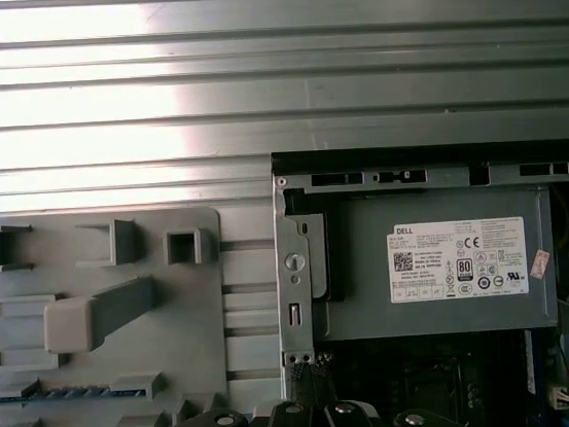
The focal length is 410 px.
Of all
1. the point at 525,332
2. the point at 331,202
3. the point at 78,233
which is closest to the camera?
the point at 331,202

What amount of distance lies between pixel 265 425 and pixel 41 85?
0.404 m

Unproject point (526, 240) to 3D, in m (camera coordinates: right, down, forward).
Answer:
(0.134, 0.015, 0.224)

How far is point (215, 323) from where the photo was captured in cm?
36.9

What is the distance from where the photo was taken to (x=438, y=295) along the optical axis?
0.222m

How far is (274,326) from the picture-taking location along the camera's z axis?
1.232 feet

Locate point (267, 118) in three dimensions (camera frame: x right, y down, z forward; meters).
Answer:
(-0.016, -0.089, 0.385)

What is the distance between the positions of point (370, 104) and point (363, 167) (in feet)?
0.640

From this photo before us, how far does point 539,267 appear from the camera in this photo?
0.223m

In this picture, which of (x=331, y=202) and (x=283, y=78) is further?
(x=283, y=78)

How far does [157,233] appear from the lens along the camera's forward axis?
0.373 meters

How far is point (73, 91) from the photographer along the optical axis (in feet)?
1.259

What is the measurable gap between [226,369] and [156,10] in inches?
13.55

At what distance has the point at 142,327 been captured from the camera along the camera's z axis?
14.44 inches

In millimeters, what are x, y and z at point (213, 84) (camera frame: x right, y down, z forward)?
(-67, -121, 386)

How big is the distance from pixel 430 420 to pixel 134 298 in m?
0.277

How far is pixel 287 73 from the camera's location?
388mm

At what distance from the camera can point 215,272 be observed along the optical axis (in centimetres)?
37.2

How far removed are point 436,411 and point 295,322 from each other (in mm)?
228

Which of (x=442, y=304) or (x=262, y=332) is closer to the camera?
(x=442, y=304)

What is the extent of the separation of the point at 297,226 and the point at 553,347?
30.1cm

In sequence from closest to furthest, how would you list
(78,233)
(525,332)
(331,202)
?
(331,202) → (525,332) → (78,233)

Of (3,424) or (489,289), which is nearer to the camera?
(489,289)
